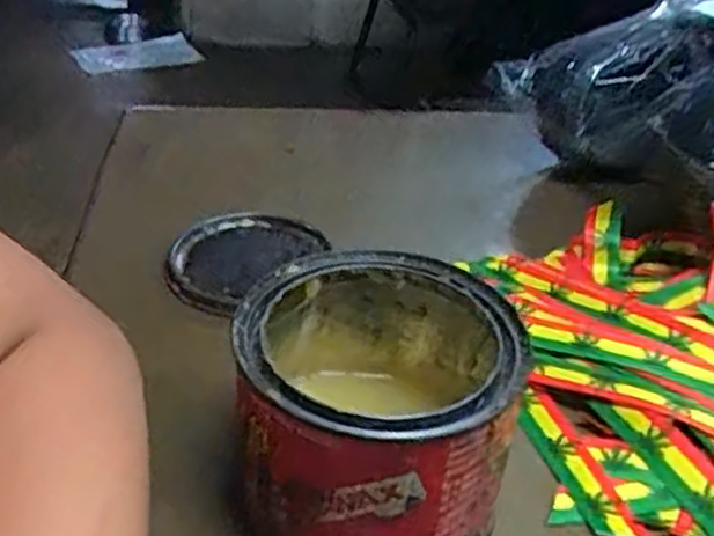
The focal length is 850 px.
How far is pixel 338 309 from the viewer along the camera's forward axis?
1.249 feet

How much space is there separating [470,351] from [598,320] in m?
0.11

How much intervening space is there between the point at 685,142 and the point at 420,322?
22.3 centimetres

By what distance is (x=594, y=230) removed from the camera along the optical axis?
1.575 ft

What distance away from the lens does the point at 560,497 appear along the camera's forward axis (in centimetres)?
35.4

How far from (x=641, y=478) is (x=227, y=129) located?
39.0cm

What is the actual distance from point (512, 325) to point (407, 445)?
0.08m

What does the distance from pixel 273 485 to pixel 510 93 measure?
15.90 inches

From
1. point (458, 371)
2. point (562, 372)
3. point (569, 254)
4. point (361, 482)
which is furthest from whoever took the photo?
point (569, 254)

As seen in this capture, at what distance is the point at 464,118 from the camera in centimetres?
64.6

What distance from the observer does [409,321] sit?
0.37 m

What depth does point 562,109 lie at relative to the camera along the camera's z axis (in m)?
0.57

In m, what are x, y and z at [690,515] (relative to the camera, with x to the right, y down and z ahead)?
(0.133, 0.099, 0.352)

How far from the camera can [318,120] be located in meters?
0.63

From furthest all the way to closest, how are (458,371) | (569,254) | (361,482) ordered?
(569,254)
(458,371)
(361,482)

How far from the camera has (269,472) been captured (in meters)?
0.30

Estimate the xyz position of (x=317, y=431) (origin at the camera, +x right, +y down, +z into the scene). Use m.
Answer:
(-0.013, 0.052, 0.270)

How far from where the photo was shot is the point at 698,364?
40.8 centimetres

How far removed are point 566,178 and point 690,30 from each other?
124 mm

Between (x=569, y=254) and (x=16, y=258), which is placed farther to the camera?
(x=569, y=254)

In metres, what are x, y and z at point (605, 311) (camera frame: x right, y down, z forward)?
(0.126, 0.022, 0.442)

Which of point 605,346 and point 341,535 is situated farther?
point 605,346

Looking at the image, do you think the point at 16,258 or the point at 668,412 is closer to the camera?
the point at 16,258
